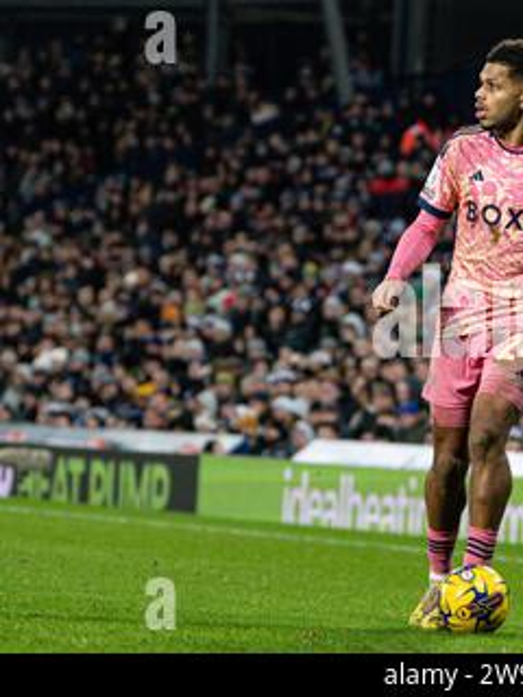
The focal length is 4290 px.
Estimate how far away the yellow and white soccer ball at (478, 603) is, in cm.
1720.3
